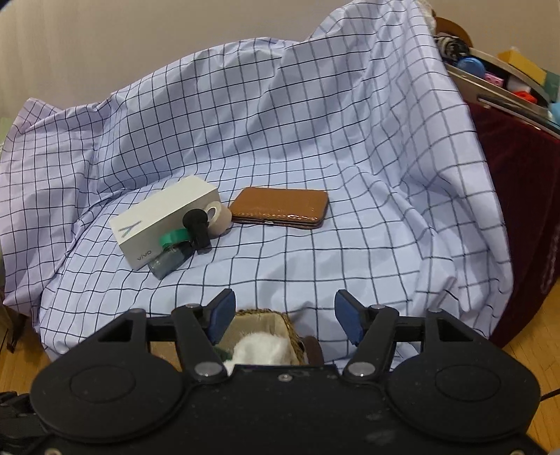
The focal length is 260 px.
**Starting from the middle of the photo, should the arm slide left or right to touch the white box seen at 165,217?**
Left

**A hand reaching in from which edge of the photo is less likely to knock the white box seen at 165,217, right or left?**
Right

